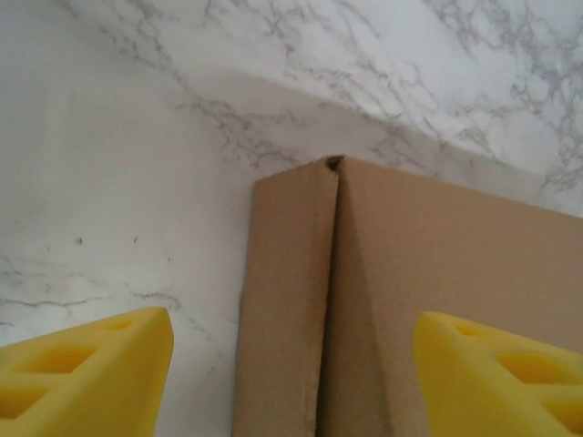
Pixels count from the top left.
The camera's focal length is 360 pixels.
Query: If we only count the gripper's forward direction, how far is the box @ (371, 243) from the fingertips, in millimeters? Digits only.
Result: 28
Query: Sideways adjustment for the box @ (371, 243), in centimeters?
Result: right 2.5
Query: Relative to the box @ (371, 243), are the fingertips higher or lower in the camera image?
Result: lower
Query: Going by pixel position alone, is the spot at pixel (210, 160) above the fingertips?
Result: yes
